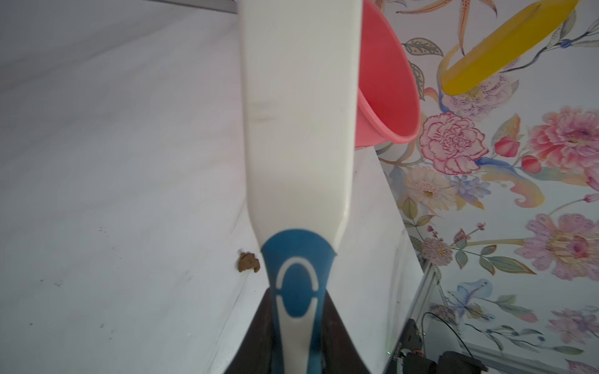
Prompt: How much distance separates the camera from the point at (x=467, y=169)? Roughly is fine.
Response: ~52 centimetres

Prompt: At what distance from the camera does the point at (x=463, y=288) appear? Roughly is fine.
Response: ~62 centimetres

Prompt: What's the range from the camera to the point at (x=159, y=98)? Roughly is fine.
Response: ~27 centimetres

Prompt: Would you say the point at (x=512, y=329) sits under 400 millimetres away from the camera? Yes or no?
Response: No

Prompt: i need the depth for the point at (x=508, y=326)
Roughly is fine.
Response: ~57 centimetres

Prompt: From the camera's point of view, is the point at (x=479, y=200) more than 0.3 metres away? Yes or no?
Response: Yes

